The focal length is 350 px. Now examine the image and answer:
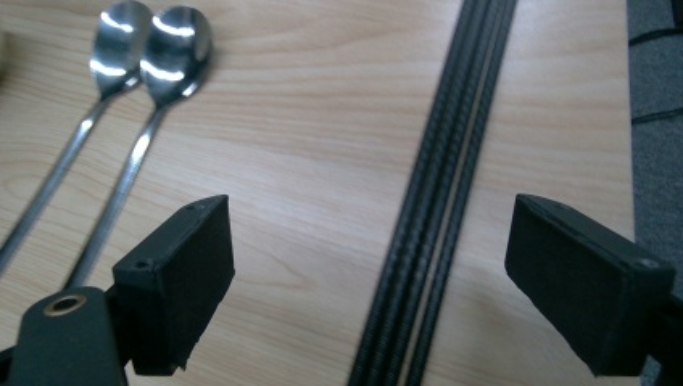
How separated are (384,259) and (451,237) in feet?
0.082

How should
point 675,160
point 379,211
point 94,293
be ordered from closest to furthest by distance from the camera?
point 94,293, point 379,211, point 675,160

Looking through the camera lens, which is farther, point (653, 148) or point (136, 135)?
point (653, 148)

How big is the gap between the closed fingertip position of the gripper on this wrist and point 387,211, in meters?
0.022

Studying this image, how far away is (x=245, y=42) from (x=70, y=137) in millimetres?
99

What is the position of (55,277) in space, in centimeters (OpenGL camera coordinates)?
(-11.3, -3.4, -13.8)

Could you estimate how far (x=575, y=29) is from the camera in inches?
6.33

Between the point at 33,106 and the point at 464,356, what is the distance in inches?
9.23

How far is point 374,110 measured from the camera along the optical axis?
0.154 metres

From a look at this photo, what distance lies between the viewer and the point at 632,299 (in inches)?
2.36

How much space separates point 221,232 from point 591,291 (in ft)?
0.266

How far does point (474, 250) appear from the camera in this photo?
0.120m

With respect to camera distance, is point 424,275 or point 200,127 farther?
point 200,127

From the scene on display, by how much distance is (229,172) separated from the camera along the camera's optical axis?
14.9cm

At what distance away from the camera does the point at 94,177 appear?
157 millimetres

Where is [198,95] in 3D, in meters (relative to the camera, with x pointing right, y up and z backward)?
(-0.069, 0.048, -0.172)

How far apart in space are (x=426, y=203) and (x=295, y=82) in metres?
0.086

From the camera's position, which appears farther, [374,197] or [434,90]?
[434,90]

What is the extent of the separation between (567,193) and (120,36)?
211mm

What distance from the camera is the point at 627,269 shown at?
5.9cm

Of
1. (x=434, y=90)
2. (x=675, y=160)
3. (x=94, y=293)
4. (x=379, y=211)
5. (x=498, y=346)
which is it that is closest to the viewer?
(x=94, y=293)

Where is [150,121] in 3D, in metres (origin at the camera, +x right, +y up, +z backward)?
(-0.091, 0.034, -0.167)

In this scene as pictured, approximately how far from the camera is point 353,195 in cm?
13.7

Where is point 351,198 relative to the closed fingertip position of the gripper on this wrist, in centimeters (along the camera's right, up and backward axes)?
(-0.4, 0.4, -2.4)

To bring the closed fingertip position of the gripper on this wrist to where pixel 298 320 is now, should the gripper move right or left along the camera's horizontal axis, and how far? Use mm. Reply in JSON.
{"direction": "left", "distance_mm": 23}

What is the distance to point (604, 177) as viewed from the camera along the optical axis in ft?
0.420

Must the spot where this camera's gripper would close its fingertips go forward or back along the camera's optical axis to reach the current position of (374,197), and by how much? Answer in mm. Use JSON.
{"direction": "forward", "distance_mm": 23}
